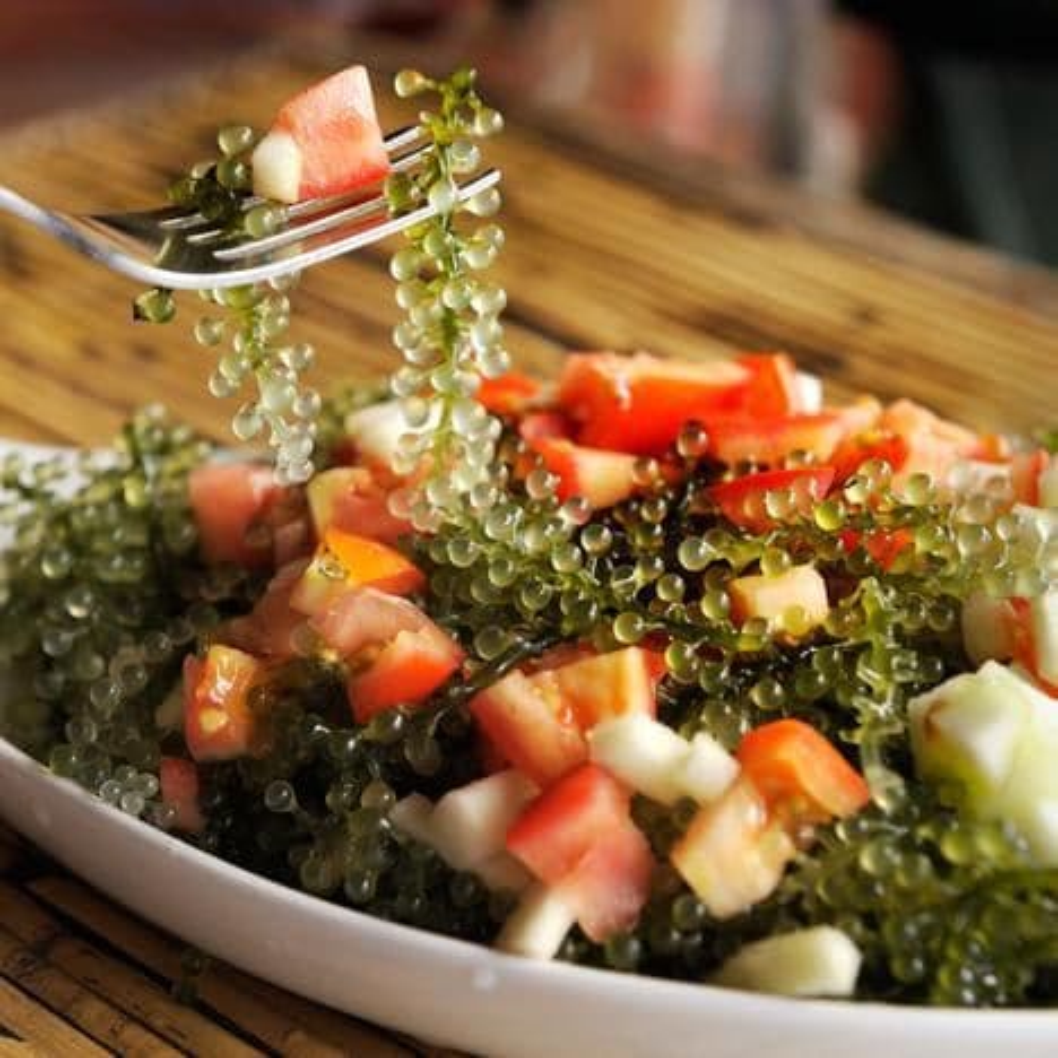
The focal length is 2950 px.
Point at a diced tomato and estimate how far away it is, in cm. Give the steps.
Pixel: (645, 399)
Edges: (559, 405), (744, 389)
Size in the image = √((744 - 559)² + (405 - 389)²) = 186 px
Real size ≈ 2.8 cm
Depth = focal length × real size / size in the image = 2950 × 2.8 / 186 = 44.4 cm
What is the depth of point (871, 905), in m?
0.360
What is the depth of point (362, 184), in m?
0.405
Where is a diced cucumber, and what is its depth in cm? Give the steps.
Pixel: (794, 964)
Edges: (713, 975), (860, 959)
Size in the image = √((860 - 713)² + (975 - 959)²) = 148 px
Real size ≈ 1.8 cm
Depth = focal length × real size / size in the image = 2950 × 1.8 / 148 = 35.9 cm
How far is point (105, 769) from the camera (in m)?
0.391
